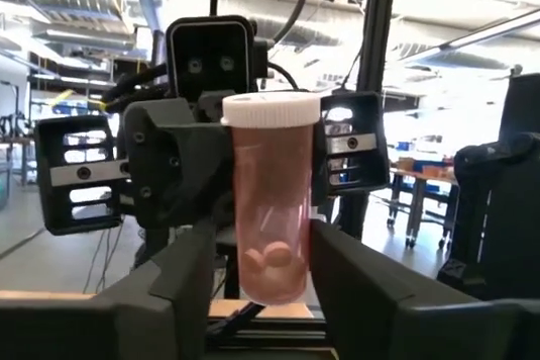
Q1. Give the depth of the pink medicine bottle relative to the camera.
a: 19 cm b: 8 cm c: 41 cm d: 4 cm
A1. b

Q2. left/right + up/down from the tool axis to the pink medicine bottle
a: right: 0 cm, up: 4 cm b: right: 0 cm, down: 4 cm
A2. a

